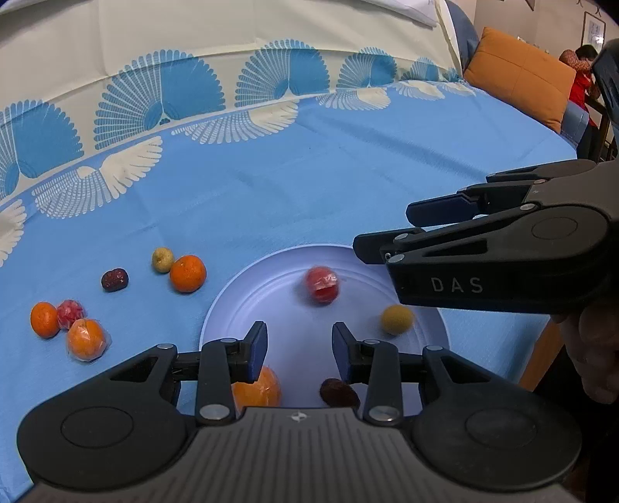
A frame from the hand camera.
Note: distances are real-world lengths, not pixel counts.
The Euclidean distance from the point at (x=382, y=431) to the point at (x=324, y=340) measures 18.0 cm.
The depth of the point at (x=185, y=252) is 30.0 cm.
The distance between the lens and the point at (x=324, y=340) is 23.2 cm.
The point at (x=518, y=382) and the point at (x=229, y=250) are 32.8 cm apart.
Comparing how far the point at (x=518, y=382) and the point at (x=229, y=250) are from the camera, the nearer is the point at (x=518, y=382).
